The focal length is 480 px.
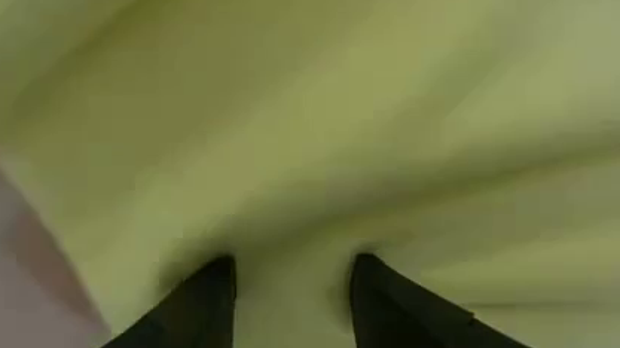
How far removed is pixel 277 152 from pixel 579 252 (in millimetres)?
65

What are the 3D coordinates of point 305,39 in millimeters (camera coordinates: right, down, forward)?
(-1, -26, 94)

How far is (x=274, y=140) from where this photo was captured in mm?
97

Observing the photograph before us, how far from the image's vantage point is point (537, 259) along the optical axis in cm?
10.4

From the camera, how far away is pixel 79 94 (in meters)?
0.096

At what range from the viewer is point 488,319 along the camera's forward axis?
4.26 inches

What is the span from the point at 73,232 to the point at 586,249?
108mm

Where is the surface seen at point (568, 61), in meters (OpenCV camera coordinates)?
(0.048, -0.021, 0.096)

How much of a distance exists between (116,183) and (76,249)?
0.018 m

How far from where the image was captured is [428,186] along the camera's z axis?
0.101 metres

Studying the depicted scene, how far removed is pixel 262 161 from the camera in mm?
98

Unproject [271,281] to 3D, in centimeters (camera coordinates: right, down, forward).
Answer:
(-0.9, 2.4, 10.7)

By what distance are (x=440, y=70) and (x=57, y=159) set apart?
0.080 meters

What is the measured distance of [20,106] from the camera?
96mm

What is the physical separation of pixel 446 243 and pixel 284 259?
0.114 ft

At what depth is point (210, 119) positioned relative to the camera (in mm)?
97

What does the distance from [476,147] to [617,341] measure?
0.185ft

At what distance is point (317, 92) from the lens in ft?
0.315
